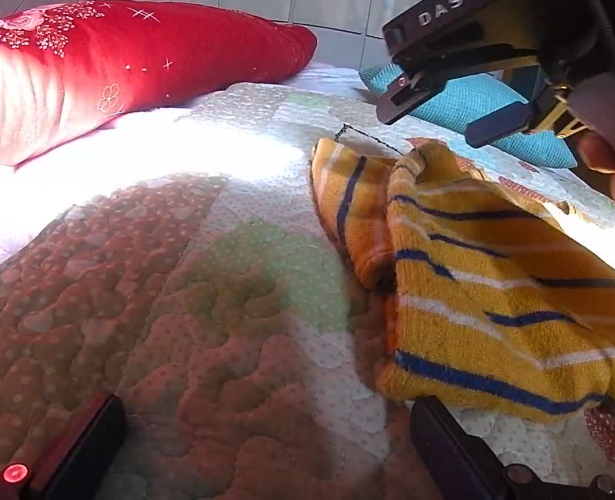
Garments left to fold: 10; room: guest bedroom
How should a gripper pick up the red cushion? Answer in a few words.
Pinch one end gently and lift
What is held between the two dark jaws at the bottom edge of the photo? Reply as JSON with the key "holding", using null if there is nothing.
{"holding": null}
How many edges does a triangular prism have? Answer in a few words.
Nine edges
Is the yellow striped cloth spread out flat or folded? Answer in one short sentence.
The yellow striped cloth is folded over on itself.
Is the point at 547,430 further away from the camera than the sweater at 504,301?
Nope
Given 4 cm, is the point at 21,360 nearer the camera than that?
Nope
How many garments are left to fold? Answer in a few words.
10 garments
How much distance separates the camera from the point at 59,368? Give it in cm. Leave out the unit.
9.6
